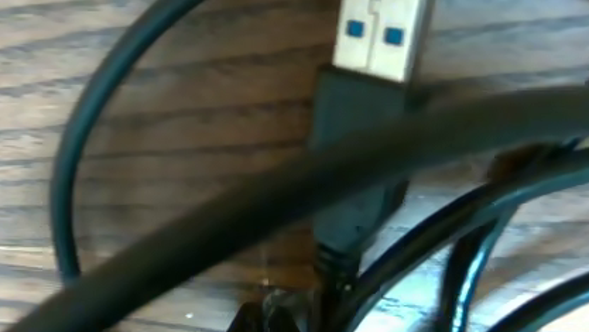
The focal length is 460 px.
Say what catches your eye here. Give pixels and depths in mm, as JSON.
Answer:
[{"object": "flat plug", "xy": [383, 36], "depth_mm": 64}]

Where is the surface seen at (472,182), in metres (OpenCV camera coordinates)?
(0.030, 0.003, 0.080)

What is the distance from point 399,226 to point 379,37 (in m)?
0.036

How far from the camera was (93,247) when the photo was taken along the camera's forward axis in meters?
0.092

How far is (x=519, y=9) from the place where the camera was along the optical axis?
6.9 centimetres

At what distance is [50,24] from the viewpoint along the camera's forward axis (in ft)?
0.246

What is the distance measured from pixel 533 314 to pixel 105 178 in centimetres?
8.4

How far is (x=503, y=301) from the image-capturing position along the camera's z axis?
0.293 ft

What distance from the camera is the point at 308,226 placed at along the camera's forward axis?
0.086 m

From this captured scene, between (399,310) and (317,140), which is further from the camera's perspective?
(399,310)

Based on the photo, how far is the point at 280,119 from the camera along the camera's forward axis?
0.257ft

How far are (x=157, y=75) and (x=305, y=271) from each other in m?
0.046

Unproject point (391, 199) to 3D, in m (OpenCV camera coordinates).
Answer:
(0.015, 0.005, 0.072)

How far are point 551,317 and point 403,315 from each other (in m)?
0.027

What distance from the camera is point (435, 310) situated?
9.1cm

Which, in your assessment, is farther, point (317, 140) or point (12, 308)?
point (12, 308)

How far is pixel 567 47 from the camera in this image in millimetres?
70
